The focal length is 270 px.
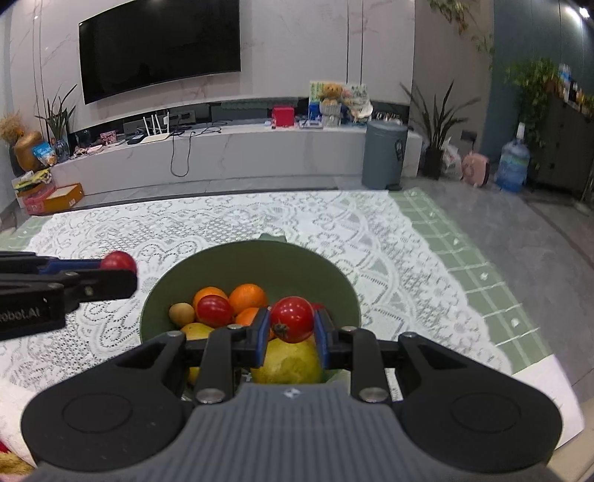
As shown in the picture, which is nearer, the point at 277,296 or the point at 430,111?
the point at 277,296

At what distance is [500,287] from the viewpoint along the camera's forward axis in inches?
13.60

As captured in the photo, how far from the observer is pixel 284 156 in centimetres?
167.6

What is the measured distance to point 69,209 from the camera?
5.036 feet

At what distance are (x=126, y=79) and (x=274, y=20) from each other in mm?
1069

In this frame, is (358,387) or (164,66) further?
(164,66)

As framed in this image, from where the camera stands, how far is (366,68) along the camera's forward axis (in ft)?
5.142

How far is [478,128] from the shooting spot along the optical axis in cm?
179.0

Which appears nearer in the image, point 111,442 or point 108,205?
point 111,442

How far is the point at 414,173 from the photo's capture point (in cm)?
176.7

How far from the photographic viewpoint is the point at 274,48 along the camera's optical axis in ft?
4.810

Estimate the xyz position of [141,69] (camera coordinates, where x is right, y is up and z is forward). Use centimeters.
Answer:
(-101.1, 120.7, 137.1)

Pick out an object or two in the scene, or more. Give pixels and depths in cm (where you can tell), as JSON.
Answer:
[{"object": "lace tabletop", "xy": [111, 230]}, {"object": "red tomato", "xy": [291, 319], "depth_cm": 14.2}, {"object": "large yellow-green fruit", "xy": [287, 362], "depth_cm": 21.0}, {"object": "green bowl", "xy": [334, 274], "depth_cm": 27.3}]

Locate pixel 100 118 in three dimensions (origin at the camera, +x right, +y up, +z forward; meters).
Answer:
(-1.474, 1.006, 1.592)

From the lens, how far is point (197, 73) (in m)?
1.453

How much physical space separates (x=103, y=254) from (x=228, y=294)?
30.1 centimetres

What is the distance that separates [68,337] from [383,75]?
2105mm

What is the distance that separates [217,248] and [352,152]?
1.576 metres
